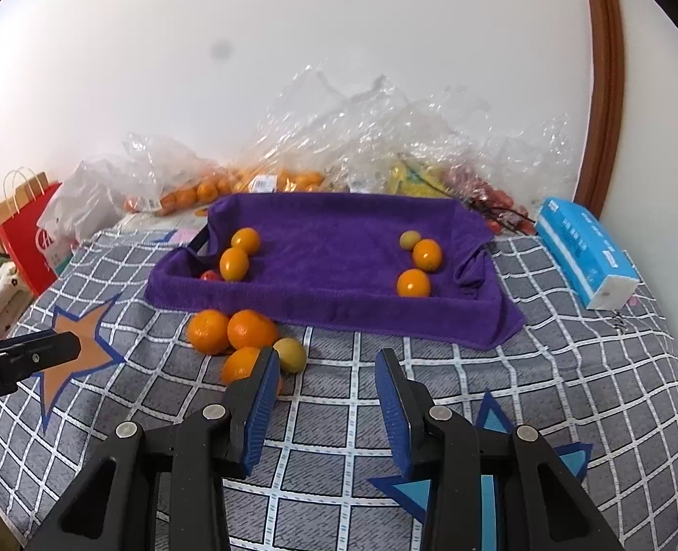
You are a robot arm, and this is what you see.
Looking at this photo, what's the depth of the spot at pixel [262, 398]?
Answer: 8.2 centimetres
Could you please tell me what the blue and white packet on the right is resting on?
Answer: The blue and white packet is resting on the grey patterned cloth.
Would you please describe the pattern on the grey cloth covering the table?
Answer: The grey cloth has a grid of white lines with large star shapes on it.
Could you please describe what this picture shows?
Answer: Black robot grippers are positioned over a table with a grey patterned cloth, where orange and yellow-green fruits sit in and in front of a purple towel-covered tray, with plastic bags of fruit behind it.
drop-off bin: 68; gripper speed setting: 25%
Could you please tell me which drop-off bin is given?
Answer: The drop-off bin given is 68.
So how far away from us is the spot at pixel [470, 504] in this picture?
Answer: 4.2 centimetres
